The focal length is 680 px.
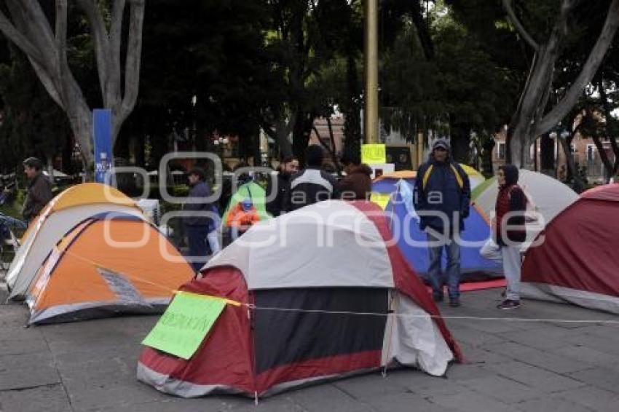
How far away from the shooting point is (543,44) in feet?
61.7

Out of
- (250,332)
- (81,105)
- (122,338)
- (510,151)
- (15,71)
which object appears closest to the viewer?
(250,332)

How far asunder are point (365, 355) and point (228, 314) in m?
1.24

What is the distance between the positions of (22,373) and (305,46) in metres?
23.1

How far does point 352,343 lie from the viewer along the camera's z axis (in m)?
5.70

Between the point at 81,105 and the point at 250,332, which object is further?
the point at 81,105

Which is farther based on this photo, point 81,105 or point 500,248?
point 81,105

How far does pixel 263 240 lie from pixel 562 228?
4.79m

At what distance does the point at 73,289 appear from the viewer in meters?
7.86

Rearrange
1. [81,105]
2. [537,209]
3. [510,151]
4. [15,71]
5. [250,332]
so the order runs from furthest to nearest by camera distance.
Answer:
[15,71] → [510,151] → [81,105] → [537,209] → [250,332]

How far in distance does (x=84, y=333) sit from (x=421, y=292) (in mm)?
3767

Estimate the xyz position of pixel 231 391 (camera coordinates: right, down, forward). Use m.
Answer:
(-0.60, 1.44, 5.24)

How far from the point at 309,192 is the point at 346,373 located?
2.60 meters

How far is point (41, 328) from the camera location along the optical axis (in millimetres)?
7648

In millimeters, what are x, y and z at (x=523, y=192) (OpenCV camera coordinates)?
(2550, -161, 8102)

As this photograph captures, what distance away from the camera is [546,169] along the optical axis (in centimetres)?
3666

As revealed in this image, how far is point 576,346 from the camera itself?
21.8 ft

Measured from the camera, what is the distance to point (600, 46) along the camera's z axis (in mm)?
18609

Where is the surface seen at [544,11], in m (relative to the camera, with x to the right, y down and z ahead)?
(6.78, -5.62, 19.59)

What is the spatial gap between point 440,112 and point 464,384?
1750 centimetres

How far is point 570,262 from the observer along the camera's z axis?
8.52 metres

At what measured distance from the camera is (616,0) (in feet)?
58.0
